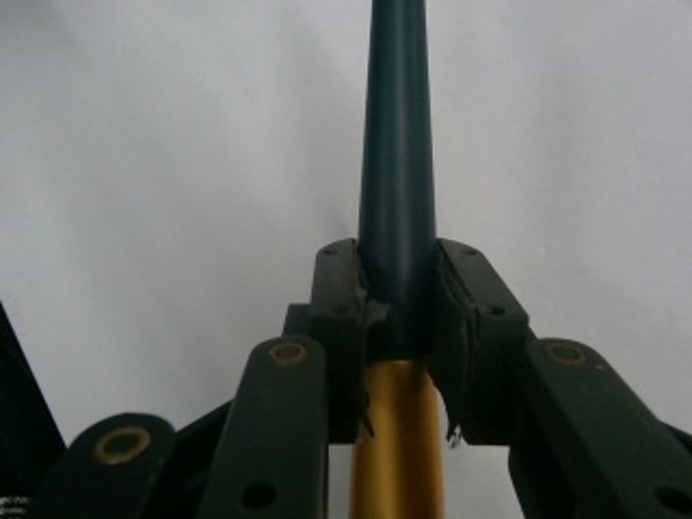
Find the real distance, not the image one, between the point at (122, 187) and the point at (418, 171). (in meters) 0.134 m
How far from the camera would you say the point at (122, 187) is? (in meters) 0.186 m
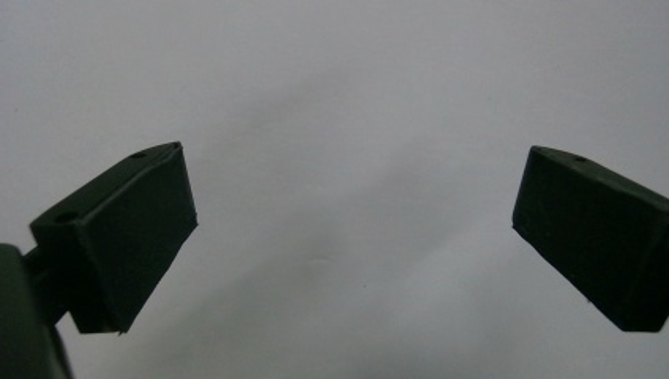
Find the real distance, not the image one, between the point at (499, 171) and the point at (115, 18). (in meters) 0.230 m
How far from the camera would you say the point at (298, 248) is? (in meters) 0.150 m
